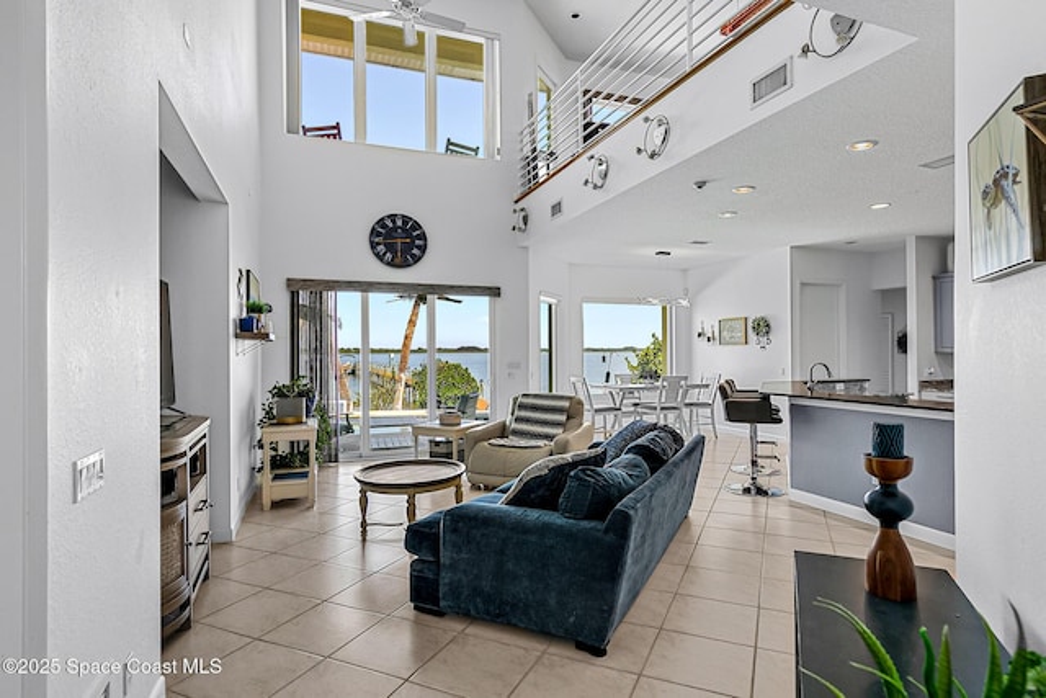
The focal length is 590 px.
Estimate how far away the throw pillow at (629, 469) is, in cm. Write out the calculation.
Edges: (615, 458), (649, 478)
Actual span ≈ 20.6 cm
Apparent span = √((649 - 615)² + (478 - 458)²) = 39 px
Depth = focal length · actual span / apparent span = 590 · 20.6 / 39 = 311.6 cm
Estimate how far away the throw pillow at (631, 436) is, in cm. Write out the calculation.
Edges: (606, 460), (656, 423)
Actual span ≈ 41.5 cm
Apparent span = √((656 - 606)² + (460 - 423)²) = 62 px
Depth = focal length · actual span / apparent span = 590 · 41.5 / 62 = 394.9 cm
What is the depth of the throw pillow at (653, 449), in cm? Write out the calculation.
Edges: (623, 454), (684, 441)
Actual span ≈ 37.1 cm
Apparent span = √((684 - 623)² + (454 - 441)²) = 62 px
Depth = focal length · actual span / apparent span = 590 · 37.1 / 62 = 353.0 cm
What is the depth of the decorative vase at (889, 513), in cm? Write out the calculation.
Edges: (890, 457), (892, 602)
Actual span ≈ 37.6 cm
Apparent span = √((892 - 890)² + (602 - 457)²) = 145 px
Depth = focal length · actual span / apparent span = 590 · 37.6 / 145 = 153.0 cm
